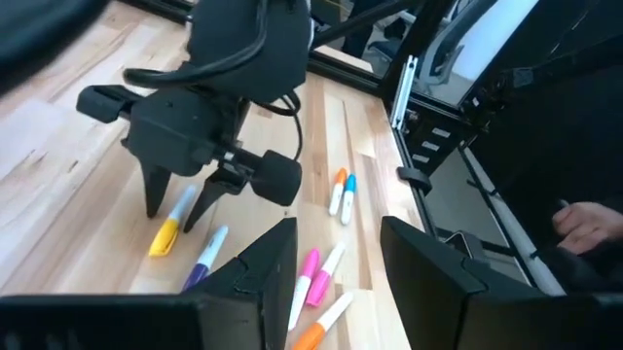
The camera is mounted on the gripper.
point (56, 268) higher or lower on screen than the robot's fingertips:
lower
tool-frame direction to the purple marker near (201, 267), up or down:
down
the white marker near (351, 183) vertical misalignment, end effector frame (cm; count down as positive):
+10
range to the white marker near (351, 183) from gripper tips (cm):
32
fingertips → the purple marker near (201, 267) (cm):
20
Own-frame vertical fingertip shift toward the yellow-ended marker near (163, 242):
down
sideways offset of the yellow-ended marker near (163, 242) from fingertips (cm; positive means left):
+14
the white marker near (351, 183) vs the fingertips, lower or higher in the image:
higher
